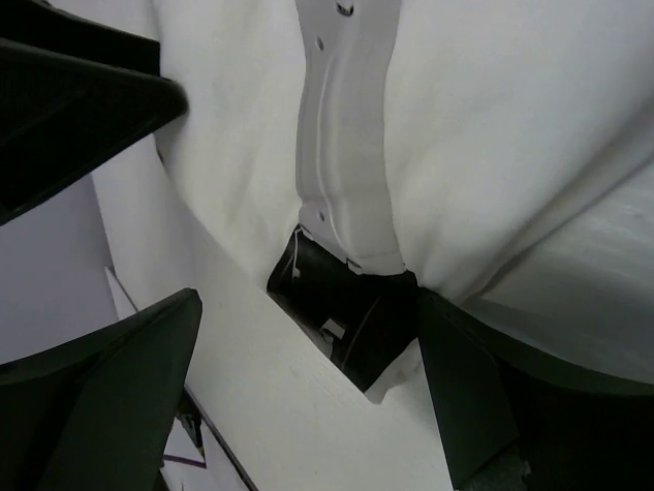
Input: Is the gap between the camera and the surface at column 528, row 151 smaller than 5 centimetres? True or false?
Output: false
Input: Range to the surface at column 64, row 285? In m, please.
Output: Its depth is about 0.737 metres.
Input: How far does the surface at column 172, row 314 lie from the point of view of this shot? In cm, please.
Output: The surface at column 172, row 314 sits about 11.9 centimetres away.
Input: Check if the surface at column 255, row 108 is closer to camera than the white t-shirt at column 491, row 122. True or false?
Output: false
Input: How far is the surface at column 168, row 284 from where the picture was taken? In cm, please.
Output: It's roughly 43.4 centimetres from the lens.
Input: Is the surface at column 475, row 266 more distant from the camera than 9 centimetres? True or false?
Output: true
